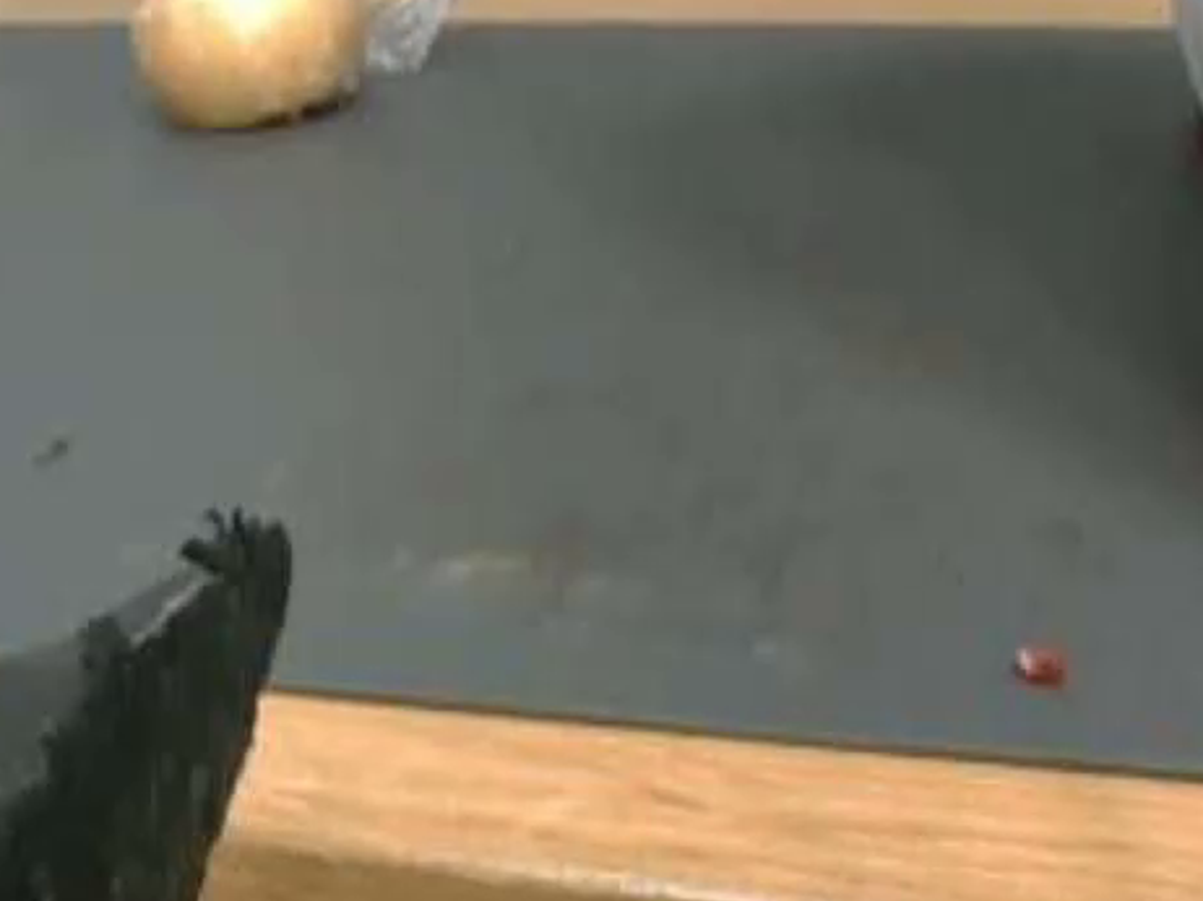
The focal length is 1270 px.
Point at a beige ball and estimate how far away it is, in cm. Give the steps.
Location: (248, 27)
Opposite edges: (141, 2), (363, 2)
Size in pixels = 363 - 141 = 222 px
Real size ≈ 7.4 cm
Depth = focal length × real size / size in pixels = 1270 × 7.4 / 222 = 42.3 cm
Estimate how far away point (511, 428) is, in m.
0.295
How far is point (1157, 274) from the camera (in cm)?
35.1
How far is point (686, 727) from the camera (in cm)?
21.9
